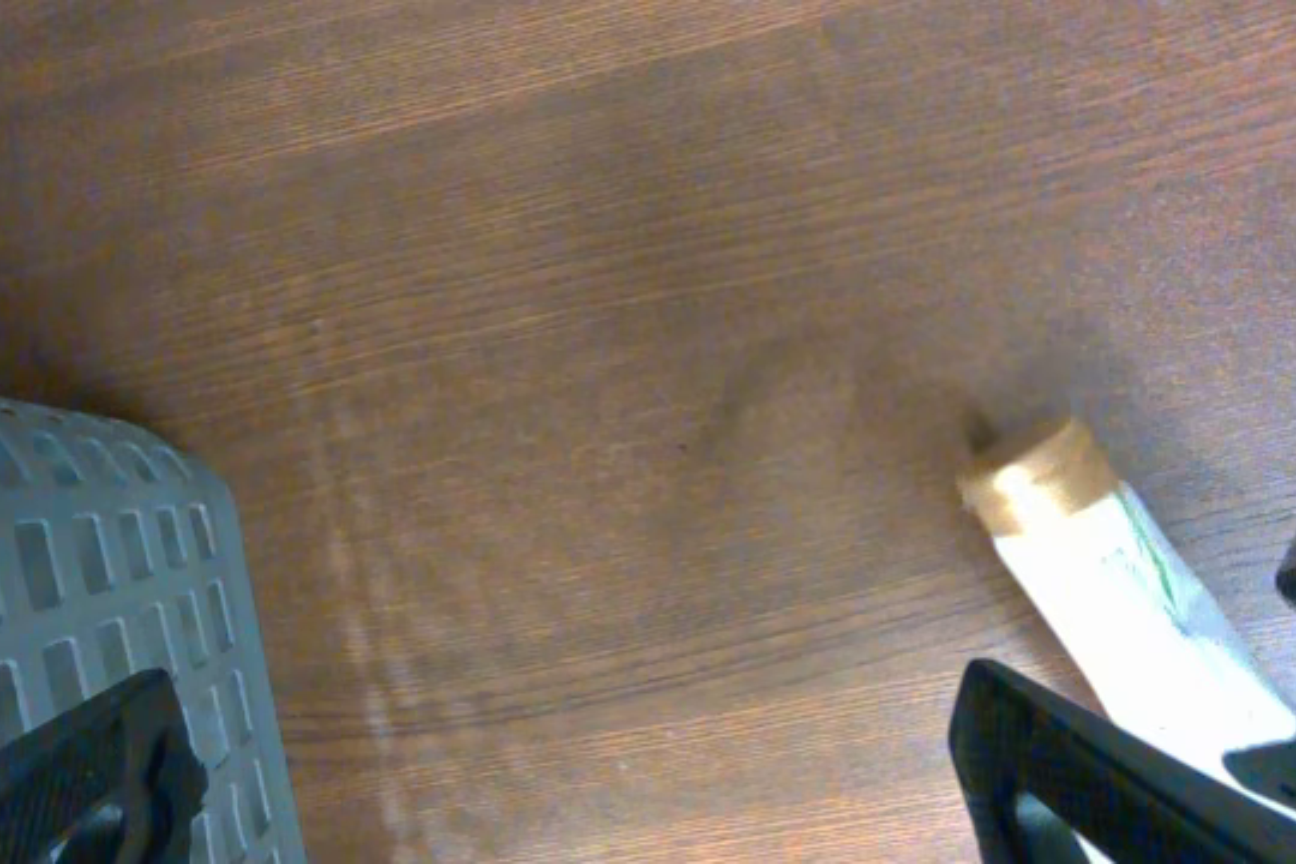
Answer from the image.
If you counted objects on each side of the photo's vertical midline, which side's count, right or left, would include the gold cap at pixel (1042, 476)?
Right

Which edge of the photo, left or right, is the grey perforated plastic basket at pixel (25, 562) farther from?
Right

